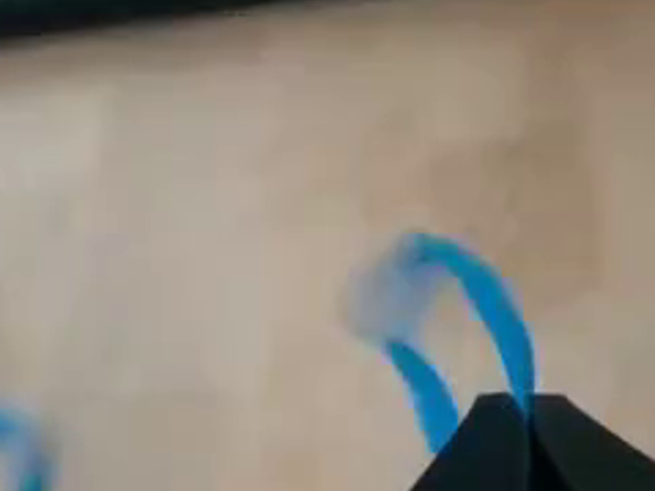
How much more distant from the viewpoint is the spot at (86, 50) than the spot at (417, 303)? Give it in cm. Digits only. 8.5
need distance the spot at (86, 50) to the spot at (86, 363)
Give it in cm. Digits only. 11.8
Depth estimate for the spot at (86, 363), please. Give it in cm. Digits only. 23.0
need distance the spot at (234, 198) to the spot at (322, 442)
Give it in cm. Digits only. 7.9
